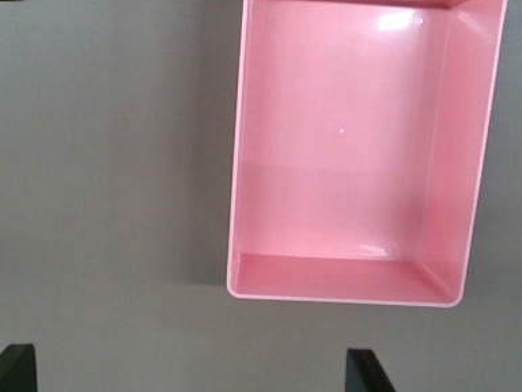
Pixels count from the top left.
Tell me the gap between the fingertips and the bin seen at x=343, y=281. Answer in inches. Reply in plain English. Right now, the bin is 16.9 inches from the gripper tips.
